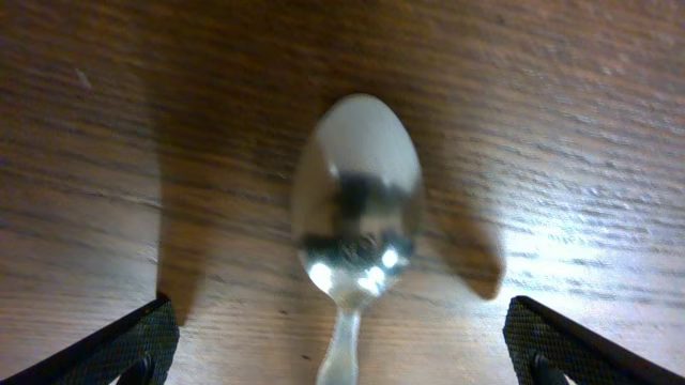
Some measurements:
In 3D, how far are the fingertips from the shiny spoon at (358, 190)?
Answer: It measures 4.2 centimetres.
